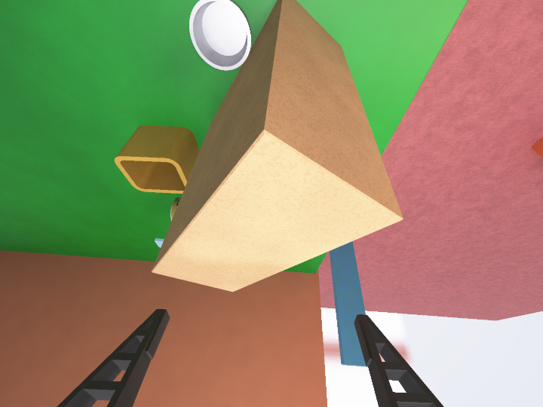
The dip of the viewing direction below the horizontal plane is 37 deg.
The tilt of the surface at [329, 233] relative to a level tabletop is 0 deg.
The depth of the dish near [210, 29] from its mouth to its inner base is 2.0 centimeters.
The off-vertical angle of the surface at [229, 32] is 90 deg.
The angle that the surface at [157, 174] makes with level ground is 90 deg.
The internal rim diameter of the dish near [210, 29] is 5.4 centimeters.
